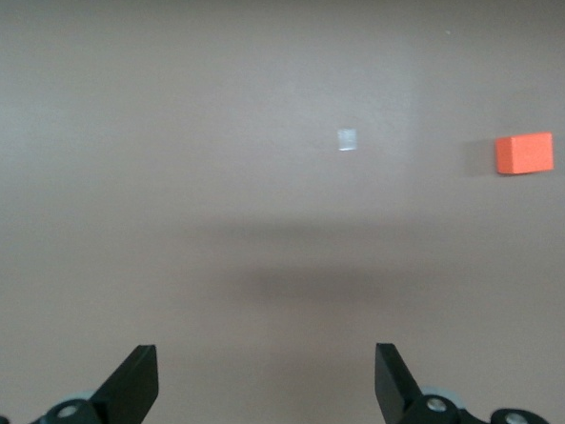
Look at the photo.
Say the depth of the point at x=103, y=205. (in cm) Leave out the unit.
59.3
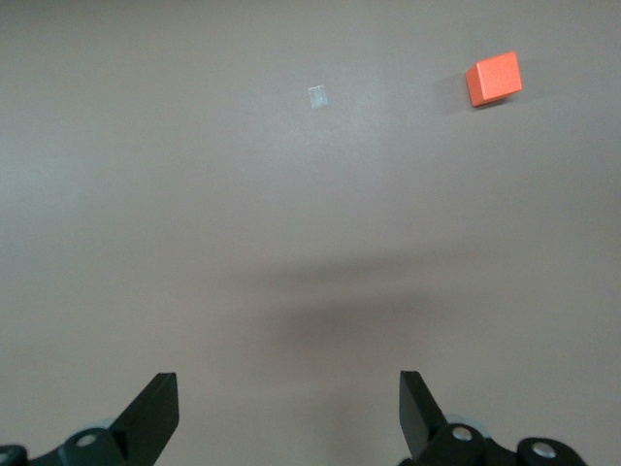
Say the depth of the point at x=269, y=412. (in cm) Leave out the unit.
63.3
